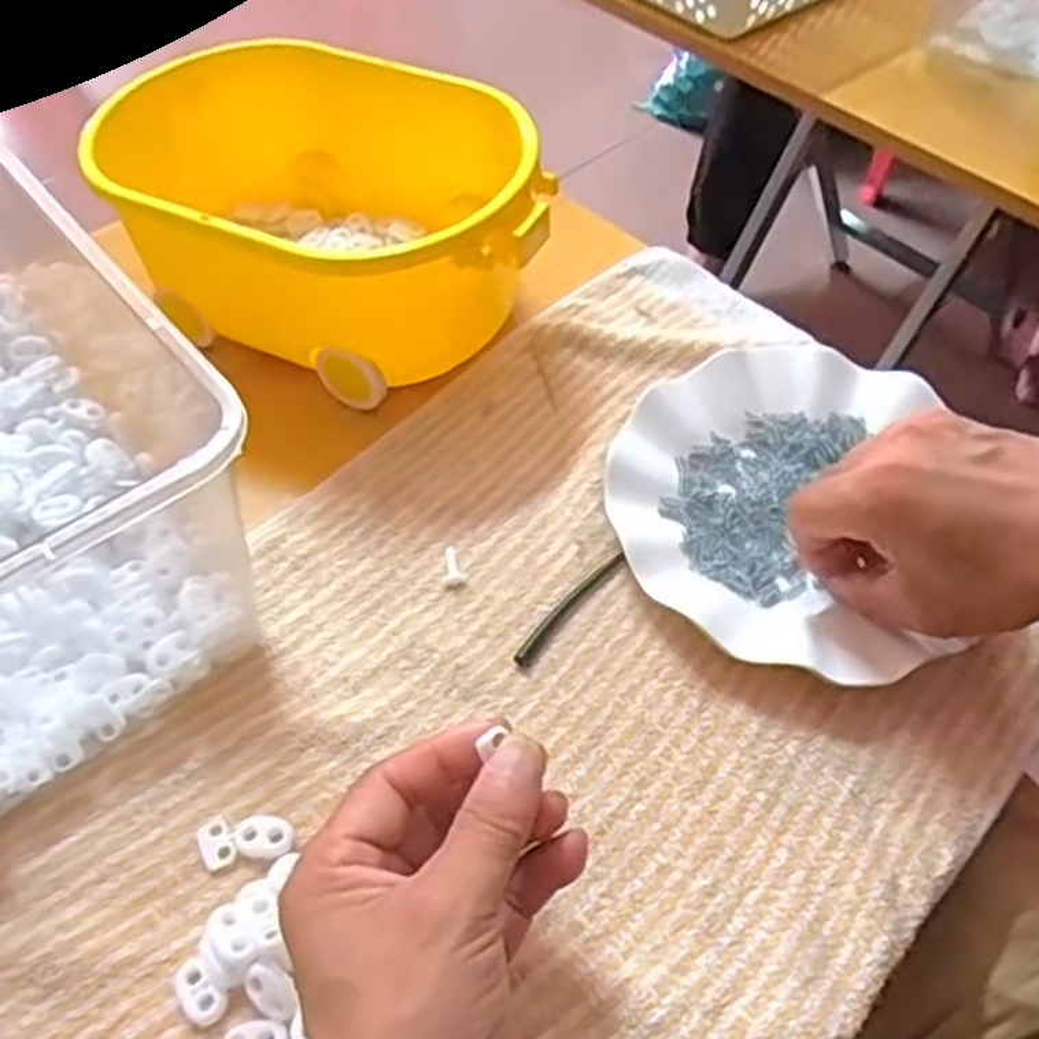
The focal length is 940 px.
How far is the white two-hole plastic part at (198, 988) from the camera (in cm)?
32.4
